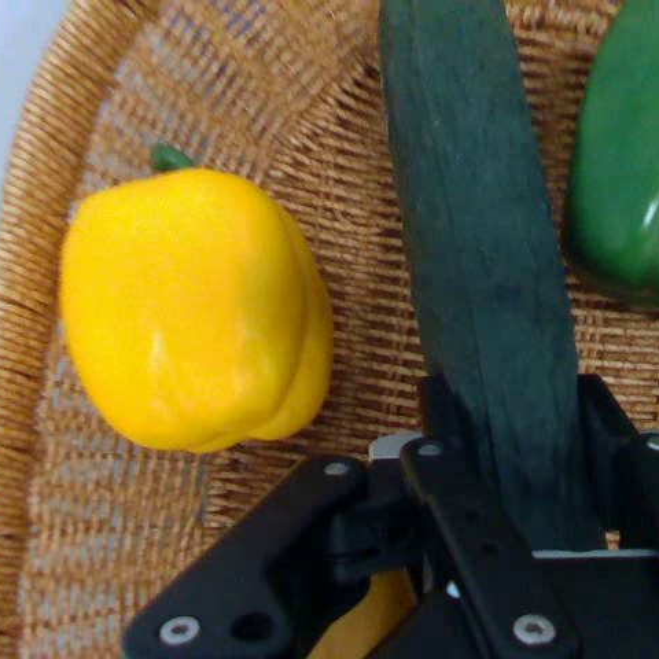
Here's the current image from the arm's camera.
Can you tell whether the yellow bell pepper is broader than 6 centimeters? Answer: Yes
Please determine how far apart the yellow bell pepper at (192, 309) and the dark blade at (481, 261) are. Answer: Best guess: 8.3 centimeters.
